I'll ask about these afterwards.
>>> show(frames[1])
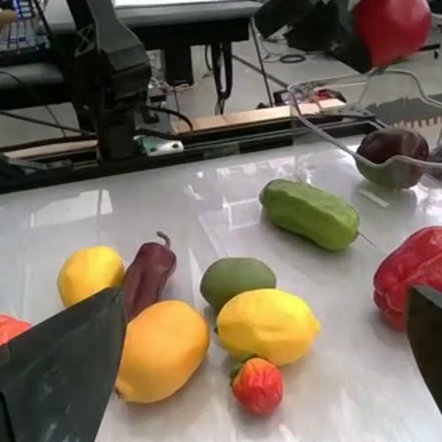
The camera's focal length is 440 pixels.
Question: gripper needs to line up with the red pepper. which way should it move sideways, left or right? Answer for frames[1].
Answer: Right.

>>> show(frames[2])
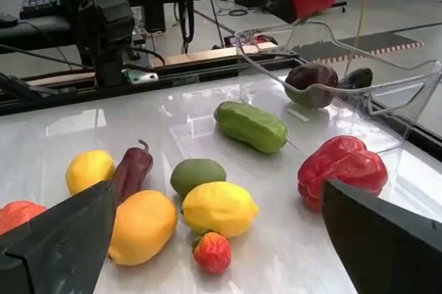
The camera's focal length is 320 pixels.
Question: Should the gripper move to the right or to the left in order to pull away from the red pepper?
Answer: Left.

